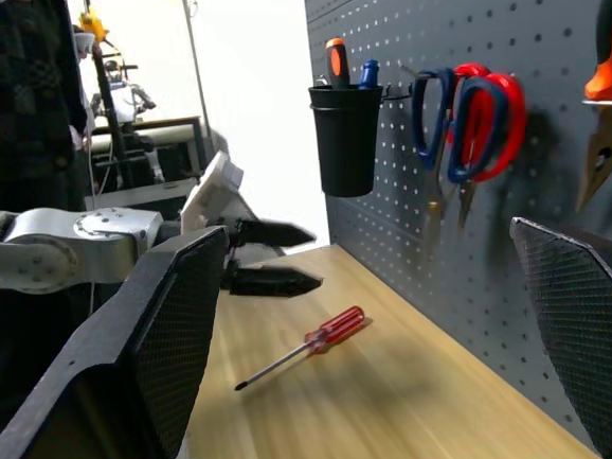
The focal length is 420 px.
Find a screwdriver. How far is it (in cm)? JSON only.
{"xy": [346, 322], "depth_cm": 51.0}
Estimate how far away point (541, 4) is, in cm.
28.7
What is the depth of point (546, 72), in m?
0.293
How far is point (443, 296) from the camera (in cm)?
49.5
